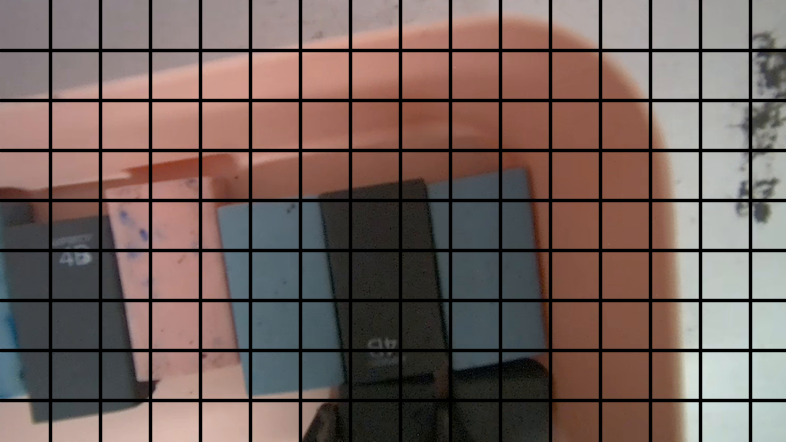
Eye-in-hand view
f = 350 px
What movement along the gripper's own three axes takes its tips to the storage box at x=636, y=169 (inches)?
right 1.6, up 2.7, back 0.3
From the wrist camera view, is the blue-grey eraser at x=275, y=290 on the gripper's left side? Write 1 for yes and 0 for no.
1
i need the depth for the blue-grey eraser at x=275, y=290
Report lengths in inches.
3.3
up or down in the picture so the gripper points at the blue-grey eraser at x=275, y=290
up
